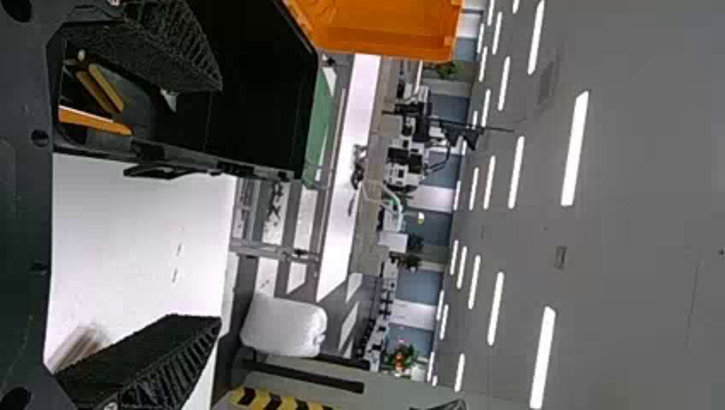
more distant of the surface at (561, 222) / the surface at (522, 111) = The surface at (522, 111).
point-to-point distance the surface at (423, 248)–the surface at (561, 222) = 29 ft.
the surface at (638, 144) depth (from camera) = 10 ft.
